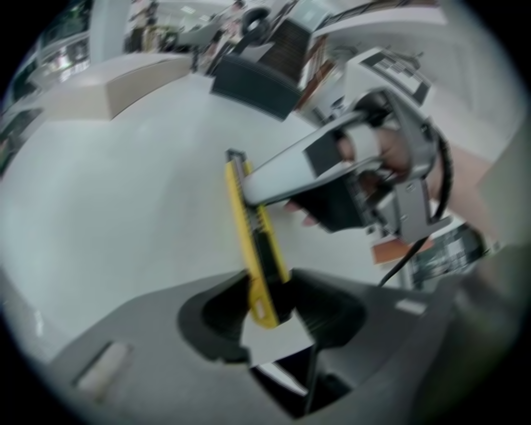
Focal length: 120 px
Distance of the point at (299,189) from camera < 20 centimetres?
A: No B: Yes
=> B
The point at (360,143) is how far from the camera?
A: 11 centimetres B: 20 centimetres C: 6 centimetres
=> C
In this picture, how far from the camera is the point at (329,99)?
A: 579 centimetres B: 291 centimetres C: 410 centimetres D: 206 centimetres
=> B
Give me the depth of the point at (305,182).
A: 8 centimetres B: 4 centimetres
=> A
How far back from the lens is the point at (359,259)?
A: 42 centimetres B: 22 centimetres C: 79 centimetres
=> B
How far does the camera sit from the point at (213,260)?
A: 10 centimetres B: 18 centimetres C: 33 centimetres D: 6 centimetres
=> A
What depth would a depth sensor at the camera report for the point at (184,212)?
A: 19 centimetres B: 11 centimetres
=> B
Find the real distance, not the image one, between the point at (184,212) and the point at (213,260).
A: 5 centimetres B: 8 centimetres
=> A
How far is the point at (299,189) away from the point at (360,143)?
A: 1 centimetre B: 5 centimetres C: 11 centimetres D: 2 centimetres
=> B
